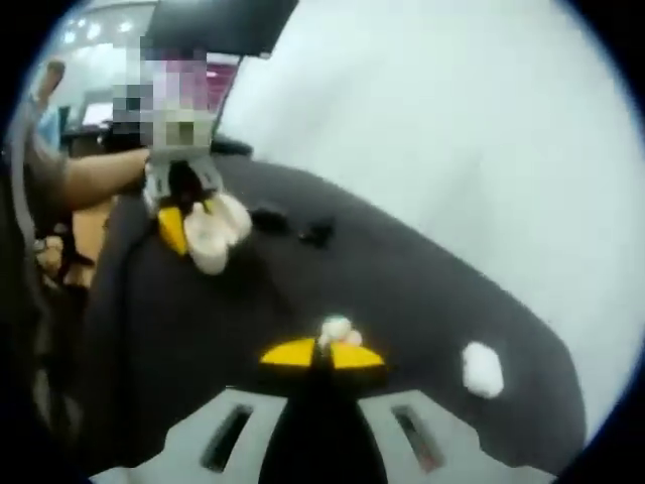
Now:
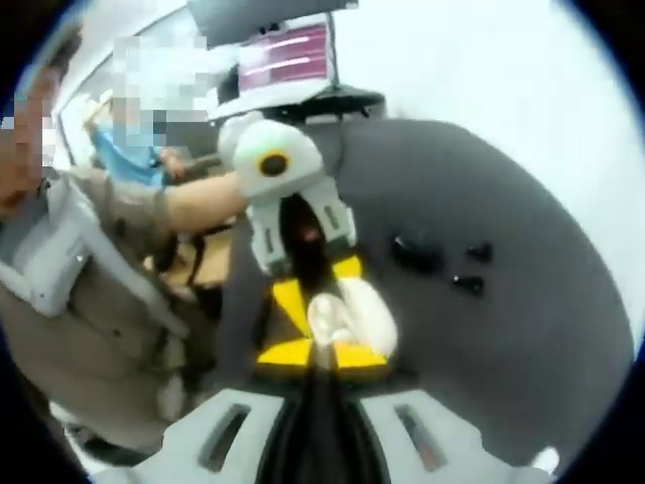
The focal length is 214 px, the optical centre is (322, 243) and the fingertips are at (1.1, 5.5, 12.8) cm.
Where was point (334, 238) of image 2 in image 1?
[208, 188]
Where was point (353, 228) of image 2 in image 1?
[221, 185]
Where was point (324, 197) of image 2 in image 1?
[204, 166]
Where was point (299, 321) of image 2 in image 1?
[175, 232]
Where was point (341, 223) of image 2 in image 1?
[214, 181]
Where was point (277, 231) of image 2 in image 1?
[166, 181]
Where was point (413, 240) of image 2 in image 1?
[267, 207]
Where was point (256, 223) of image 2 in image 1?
[151, 176]
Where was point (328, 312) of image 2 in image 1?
[201, 216]
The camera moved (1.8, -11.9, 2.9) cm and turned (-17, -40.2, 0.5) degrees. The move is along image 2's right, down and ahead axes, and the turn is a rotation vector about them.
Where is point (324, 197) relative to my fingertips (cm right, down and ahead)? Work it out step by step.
Match in image 1: (204, 166)
Lens distortion: too large to triangulate
Depth by eye ~ 19.4 cm
Right of the camera = (x - centre x) * depth / focal length = (324 - 322) * 19.4 / 214 = 0.2 cm
Down from the camera = (y - centre y) * depth / focal length = (197 - 243) * 19.4 / 214 = -4.2 cm
Offset = (right, down, depth) - fingertips = (0.2, -4.2, 19.4) - (1.1, 5.5, 12.8) = (-0.9, -9.7, 6.6) cm
Is that point where the fingertips would close? no
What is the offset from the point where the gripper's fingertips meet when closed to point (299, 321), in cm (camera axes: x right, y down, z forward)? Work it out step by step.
Match in image 1: (175, 232)
Lens distortion: noticeable, but triangulation still works here
Corrected for the turn = (175, 232) rotated by (17, 40.2, -0.5) degrees = (341, 171)
Disparity in y = 171 - 321 = -150 px
Pixels from centre = 171 - 243 = -72 px
Depth = (focal length * move down - pixels from centre * move ahead) / disparity = (214 * (-11.9) - (-72) * 2.9) / (-150) = (-2546.6 - (-208.8)) / (-150) = -2337.8 / (-150) = 15.6 cm
Right of the camera ~ -1.8 cm
Down from the camera ~ 6.0 cm
Offset = (right, down, depth) - fingertips = (-1.8, 6.0, 15.6) - (1.1, 5.5, 12.8) = (-2.9, 0.5, 2.8) cm
Is that point where the fingertips would close? no
